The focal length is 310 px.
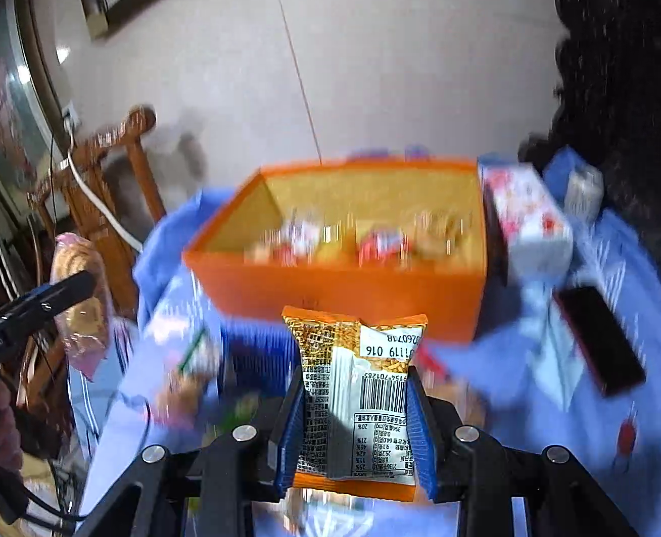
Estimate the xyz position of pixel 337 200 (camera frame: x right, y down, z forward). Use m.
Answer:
(0.011, -0.108, 0.492)

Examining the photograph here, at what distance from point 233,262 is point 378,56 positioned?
1.386ft

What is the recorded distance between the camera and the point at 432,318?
0.954ft

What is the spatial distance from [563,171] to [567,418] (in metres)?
0.401

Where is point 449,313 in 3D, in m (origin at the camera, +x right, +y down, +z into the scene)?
(0.112, 0.042, 0.277)

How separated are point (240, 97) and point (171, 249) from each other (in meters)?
0.337

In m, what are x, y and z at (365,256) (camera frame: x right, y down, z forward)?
(0.042, -0.014, 0.376)

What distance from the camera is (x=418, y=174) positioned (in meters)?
0.415

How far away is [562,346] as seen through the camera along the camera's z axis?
10.55 inches

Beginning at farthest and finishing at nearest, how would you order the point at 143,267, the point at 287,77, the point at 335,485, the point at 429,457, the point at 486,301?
1. the point at 143,267
2. the point at 287,77
3. the point at 486,301
4. the point at 335,485
5. the point at 429,457

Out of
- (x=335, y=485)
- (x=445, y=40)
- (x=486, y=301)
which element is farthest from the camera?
(x=445, y=40)

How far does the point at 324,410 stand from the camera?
0.101 metres

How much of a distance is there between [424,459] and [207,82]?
0.685 metres

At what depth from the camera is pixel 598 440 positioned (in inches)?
7.18

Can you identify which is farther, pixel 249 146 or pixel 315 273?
pixel 249 146

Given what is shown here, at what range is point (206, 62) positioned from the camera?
0.489m

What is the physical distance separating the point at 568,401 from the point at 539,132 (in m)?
0.492

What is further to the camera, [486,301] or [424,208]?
[424,208]

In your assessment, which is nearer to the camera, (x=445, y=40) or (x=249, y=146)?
(x=445, y=40)

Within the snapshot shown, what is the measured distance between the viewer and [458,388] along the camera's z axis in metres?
0.225

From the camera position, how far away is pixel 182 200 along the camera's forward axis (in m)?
0.747

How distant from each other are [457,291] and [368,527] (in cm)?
22.5

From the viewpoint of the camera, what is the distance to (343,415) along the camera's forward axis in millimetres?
100
